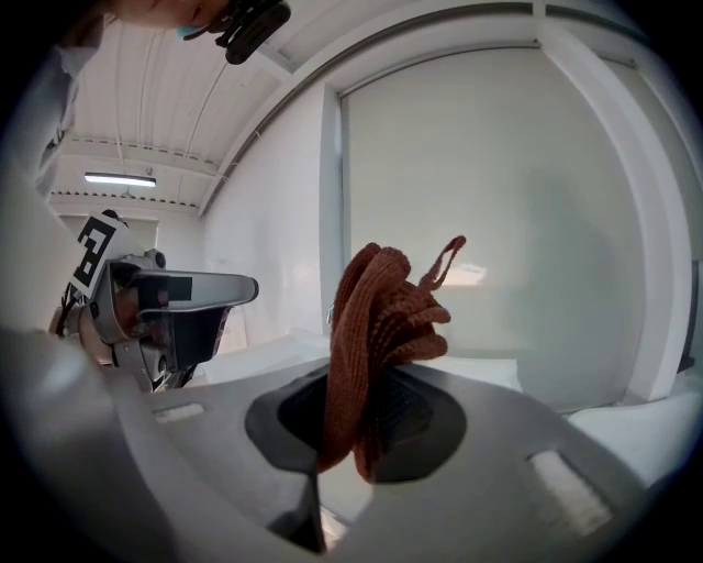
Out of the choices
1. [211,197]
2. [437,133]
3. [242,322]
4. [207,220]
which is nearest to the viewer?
[437,133]

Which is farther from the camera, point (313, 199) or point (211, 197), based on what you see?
point (211, 197)

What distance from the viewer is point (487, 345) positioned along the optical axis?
0.51 m

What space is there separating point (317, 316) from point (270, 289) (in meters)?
0.49

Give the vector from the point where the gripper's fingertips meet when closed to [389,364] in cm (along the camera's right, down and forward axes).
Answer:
(2.7, -0.3, -1.9)

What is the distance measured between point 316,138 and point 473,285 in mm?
1161

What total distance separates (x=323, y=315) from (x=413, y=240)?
55.4cm

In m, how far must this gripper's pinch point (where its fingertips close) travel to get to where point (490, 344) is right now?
0.69

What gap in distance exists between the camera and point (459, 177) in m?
0.57

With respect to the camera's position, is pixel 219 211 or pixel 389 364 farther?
pixel 219 211

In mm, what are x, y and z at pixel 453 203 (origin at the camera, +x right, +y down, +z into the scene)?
(408, -303, 593)

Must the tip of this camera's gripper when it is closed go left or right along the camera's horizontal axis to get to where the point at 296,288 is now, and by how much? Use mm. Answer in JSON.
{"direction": "left", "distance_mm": 322}

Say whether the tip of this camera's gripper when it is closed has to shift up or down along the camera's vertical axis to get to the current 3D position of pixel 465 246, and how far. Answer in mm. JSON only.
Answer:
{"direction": "up", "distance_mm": 171}

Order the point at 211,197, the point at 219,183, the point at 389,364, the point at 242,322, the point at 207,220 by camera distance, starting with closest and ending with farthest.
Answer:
the point at 389,364
the point at 242,322
the point at 219,183
the point at 211,197
the point at 207,220

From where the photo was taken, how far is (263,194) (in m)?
1.19

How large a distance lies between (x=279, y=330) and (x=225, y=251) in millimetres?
1505

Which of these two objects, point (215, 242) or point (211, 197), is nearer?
point (215, 242)

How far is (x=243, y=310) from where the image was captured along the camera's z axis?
1363mm

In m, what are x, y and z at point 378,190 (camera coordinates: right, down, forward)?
(0.125, -0.446, 0.793)

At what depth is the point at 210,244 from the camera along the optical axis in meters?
2.43

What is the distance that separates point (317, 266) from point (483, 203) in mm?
781

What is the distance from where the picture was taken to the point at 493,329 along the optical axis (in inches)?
19.71

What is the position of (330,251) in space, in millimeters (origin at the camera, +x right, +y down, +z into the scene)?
(-128, -138, 869)

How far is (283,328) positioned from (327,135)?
4.164 ft

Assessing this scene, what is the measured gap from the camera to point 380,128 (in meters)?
0.78

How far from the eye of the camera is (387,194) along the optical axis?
76.4cm

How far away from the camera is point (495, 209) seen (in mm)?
497
